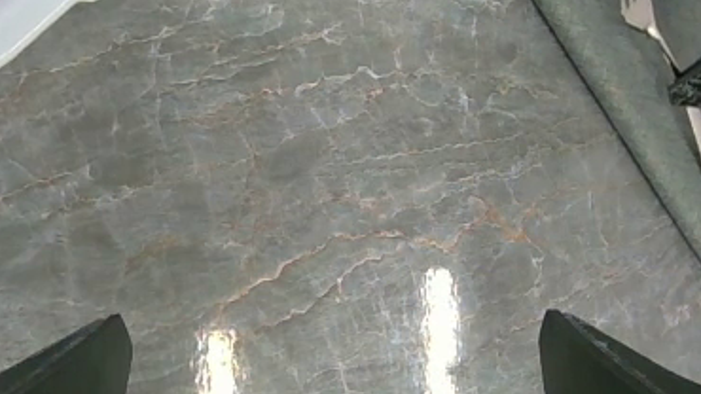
Input: Is the fork at (641, 6) positioned less than 0.5 m from the arm's fingertips?
Output: yes
